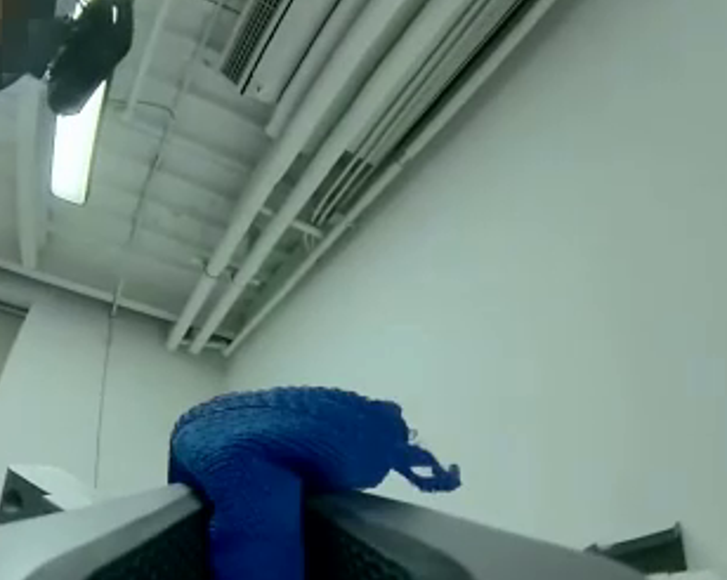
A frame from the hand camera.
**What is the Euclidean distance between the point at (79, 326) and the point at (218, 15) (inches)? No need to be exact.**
83 inches

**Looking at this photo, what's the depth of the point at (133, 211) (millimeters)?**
1779 millimeters

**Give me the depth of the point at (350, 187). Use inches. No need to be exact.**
66 inches

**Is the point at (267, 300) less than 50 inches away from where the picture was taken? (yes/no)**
no

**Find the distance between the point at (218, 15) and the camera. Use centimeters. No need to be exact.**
117 centimeters

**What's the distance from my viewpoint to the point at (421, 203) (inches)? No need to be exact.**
56 inches

